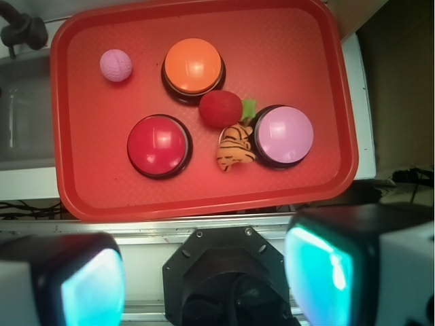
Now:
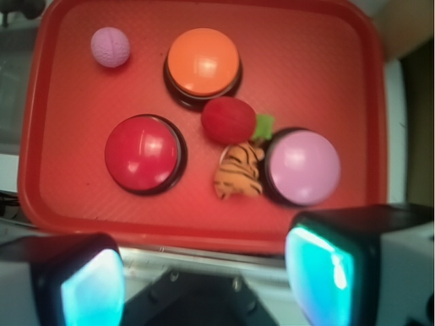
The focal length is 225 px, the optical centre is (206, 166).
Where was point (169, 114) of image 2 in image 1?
[172, 111]
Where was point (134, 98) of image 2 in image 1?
[141, 103]
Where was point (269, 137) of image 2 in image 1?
[254, 116]
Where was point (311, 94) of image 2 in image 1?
[284, 76]
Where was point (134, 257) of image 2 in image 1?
[165, 227]
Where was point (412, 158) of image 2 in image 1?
[376, 114]
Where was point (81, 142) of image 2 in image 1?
[104, 146]
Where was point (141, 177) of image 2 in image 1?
[158, 165]
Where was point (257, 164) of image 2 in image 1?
[248, 138]
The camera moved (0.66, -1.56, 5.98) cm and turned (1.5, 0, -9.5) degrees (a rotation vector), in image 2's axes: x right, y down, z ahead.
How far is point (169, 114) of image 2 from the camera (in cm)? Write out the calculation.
In image 1: (172, 111)
Lens distortion: small
Corrected for the turn = (172, 111) rotated by (-1.5, 0, 9.5) degrees = (181, 112)
Shift in x = 181 − 169 = 12 px
Pixels from centre = 181 − 206 = -25 px
Depth = (focal length × move right − pixels from centre × move ahead) ÷ shift = (225 × 0.66 − (-25) × 5.98) ÷ 12 = (148.5 − (-149.5)) ÷ 12 = 298 ÷ 12 = 24.8 cm
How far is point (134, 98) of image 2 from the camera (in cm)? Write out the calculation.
In image 1: (141, 103)
Lens distortion: small
Corrected for the turn = (141, 103) rotated by (-1.5, 0, 9.5) degrees = (152, 100)
Shift in x = 152 − 134 = 18 px
Pixels from centre = 152 − 206 = -54 px
Depth = (focal length × move right − pixels from centre × move ahead) ÷ shift = (225 × 0.66 − (-54) × 5.98) ÷ 18 = (148.5 − (-322.92)) ÷ 18 = 471.42 ÷ 18 = 26.2 cm
